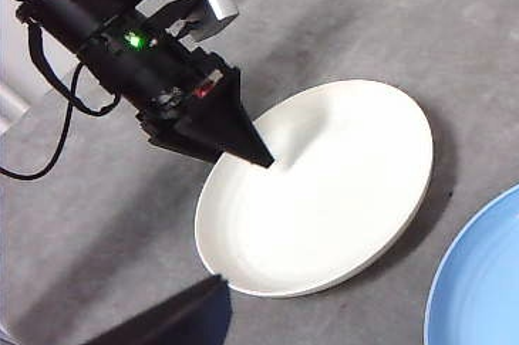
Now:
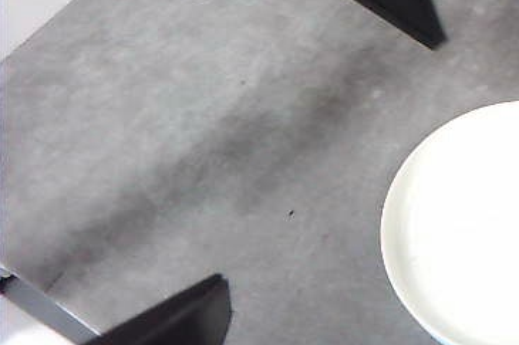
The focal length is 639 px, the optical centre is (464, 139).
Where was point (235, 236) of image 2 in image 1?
[246, 305]
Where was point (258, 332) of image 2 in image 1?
out of view
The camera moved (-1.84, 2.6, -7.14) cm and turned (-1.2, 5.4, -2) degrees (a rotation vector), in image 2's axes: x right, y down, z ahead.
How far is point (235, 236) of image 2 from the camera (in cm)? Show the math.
Match in image 1: (246, 305)
Lens distortion: small
Corrected for the turn = (246, 305) rotated by (1.2, -5.4, 2) degrees = (172, 288)
Parallax in x = 172 - 235 = -63 px
Pixels from centre = 172 - 464 = -292 px
Depth = (focal length × move right - pixels from centre × move ahead) / parallax = (639 × (-1.84) - (-292) × (-7.14)) / (-63) = (-1175.76 - 2084.88) / (-63) = -3260.64 / (-63) = 51.8 cm
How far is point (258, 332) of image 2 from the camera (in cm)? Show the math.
Match in image 1: out of view, so can't triangulate
Depth ≈ 47.2 cm
